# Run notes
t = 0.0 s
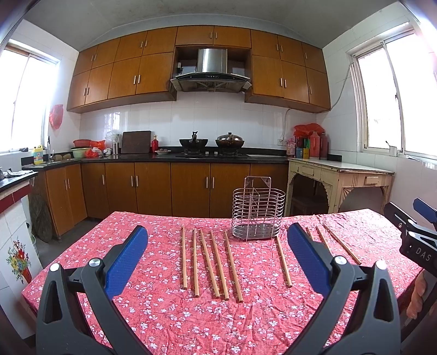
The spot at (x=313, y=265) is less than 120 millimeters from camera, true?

Yes.

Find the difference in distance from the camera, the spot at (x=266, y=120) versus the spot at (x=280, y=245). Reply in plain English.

Just about 1662 millimeters.

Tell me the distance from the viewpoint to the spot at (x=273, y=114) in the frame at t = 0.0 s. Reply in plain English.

2048 millimeters.

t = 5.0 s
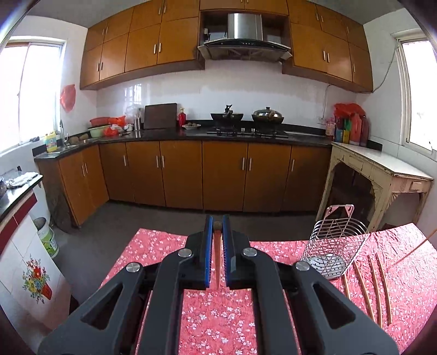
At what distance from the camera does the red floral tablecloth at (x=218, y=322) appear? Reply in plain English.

Roughly 220 millimeters from the viewpoint.

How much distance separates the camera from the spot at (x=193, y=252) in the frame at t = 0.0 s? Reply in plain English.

Looks like 369 millimeters.

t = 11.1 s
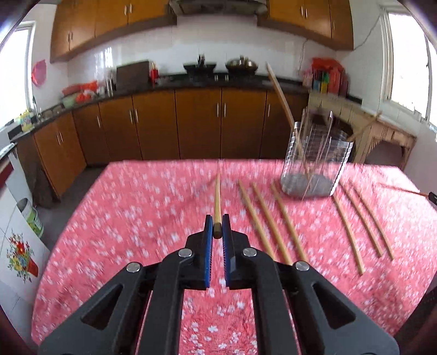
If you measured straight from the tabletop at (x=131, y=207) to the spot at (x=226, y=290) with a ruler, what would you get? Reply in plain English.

Close to 220 millimeters.

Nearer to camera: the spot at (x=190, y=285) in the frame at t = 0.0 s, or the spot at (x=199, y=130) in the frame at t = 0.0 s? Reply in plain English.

The spot at (x=190, y=285) in the frame at t = 0.0 s, it seems.

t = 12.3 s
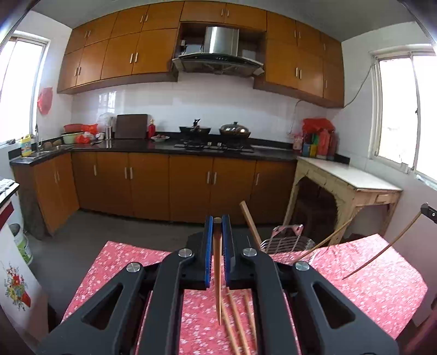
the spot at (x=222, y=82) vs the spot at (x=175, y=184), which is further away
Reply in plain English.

The spot at (x=222, y=82), I'd say.

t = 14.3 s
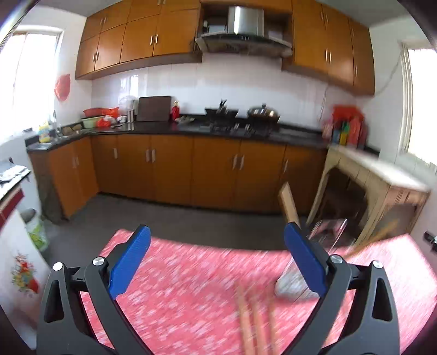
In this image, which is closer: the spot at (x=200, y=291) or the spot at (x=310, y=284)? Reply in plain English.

The spot at (x=310, y=284), by the look of it.

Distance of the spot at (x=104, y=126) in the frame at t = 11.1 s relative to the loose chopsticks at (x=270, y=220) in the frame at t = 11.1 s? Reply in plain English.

About 1621 millimeters apart.

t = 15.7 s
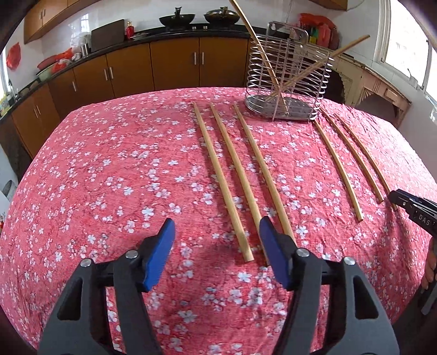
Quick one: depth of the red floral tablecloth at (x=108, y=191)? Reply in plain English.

Estimated at 152 millimeters.

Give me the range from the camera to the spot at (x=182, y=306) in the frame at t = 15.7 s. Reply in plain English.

Looks like 91 millimeters.

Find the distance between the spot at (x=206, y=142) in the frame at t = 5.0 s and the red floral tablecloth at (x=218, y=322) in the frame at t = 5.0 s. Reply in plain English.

They're about 1248 millimeters apart.

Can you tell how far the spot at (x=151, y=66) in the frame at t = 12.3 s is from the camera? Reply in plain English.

I'd estimate 1256 millimeters.

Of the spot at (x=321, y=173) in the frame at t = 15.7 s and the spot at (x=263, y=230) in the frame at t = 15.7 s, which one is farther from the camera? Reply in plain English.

The spot at (x=321, y=173) in the frame at t = 15.7 s sits farther back.

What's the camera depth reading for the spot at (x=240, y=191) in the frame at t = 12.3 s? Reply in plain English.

Somewhere near 1509 millimeters.

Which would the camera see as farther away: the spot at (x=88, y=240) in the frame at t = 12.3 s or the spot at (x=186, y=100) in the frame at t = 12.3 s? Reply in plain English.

The spot at (x=186, y=100) in the frame at t = 12.3 s.

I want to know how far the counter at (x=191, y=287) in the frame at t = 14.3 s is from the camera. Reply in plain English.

The counter at (x=191, y=287) in the frame at t = 14.3 s sits about 304 millimeters away.

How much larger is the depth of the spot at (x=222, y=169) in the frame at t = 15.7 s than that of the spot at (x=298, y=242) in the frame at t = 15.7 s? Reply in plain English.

52 millimeters behind.

